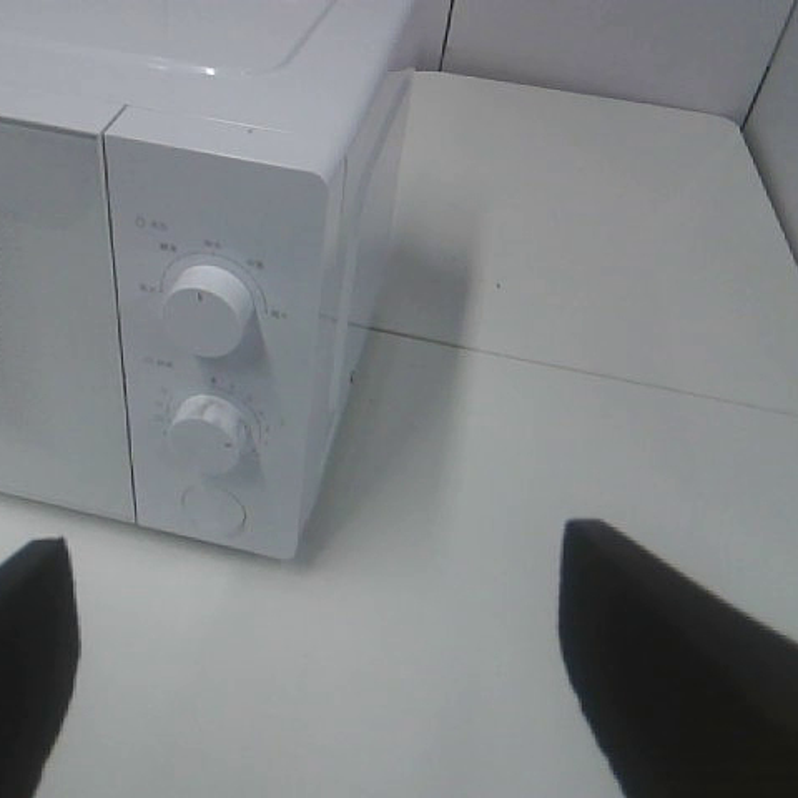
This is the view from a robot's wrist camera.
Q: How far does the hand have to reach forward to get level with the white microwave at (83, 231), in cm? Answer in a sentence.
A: The forward distance from the fingertips along the gripper's pointing direction to the white microwave at (83, 231) is 25.6cm.
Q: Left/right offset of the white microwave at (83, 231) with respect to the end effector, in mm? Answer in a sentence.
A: Measured left/right from the fingertips, the white microwave at (83, 231) sits 91mm to the left.
